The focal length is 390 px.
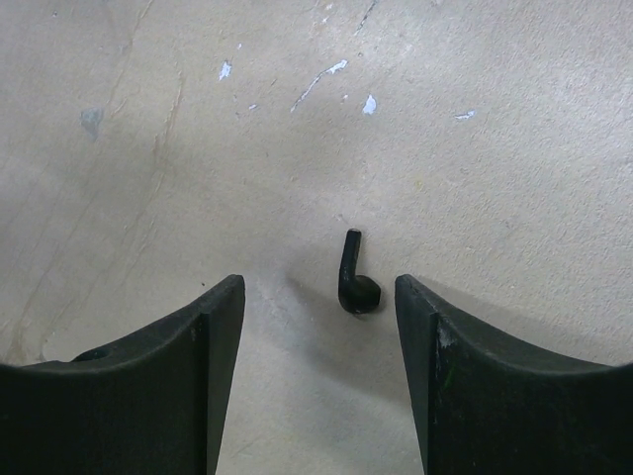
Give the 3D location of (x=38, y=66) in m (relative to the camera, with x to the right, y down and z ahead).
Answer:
(-0.162, -0.100, 0.218)

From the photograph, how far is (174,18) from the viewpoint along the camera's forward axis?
0.606 feet

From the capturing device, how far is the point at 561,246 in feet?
0.439

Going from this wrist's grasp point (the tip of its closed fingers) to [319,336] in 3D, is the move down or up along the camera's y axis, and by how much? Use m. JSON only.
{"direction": "down", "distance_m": 0.024}

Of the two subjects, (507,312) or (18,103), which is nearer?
(507,312)

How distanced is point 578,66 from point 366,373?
136 mm

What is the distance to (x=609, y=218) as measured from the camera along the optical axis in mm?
129

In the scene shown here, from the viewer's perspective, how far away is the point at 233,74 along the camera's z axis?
175 millimetres

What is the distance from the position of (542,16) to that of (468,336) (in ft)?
0.387

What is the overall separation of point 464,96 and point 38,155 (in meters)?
0.230

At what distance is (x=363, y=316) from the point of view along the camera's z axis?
0.521ft

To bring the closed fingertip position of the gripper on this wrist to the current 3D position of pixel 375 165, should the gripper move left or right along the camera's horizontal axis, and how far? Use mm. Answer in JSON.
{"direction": "right", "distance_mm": 22}

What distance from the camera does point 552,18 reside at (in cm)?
13.2

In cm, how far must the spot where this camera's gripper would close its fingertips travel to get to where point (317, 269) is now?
1.6

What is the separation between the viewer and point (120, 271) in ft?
0.666

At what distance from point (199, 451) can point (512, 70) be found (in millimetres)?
155

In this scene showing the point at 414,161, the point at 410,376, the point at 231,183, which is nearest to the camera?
the point at 410,376

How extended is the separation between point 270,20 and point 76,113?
4.79 inches

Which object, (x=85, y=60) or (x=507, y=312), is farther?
(x=85, y=60)

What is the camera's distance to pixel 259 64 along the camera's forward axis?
0.559ft

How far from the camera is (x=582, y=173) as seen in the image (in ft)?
0.429

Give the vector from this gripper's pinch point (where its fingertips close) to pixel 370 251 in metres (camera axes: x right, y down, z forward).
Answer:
(0.020, -0.012, 0.007)

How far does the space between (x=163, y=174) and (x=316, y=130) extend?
8.2 cm

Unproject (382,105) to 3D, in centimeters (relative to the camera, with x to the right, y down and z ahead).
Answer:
(2.3, -5.4, 15.3)

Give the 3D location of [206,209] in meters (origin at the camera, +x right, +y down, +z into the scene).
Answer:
(-0.055, -0.016, 0.183)

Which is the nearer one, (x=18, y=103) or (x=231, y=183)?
(x=231, y=183)

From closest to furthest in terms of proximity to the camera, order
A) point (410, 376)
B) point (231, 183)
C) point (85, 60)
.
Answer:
point (410, 376) < point (231, 183) < point (85, 60)
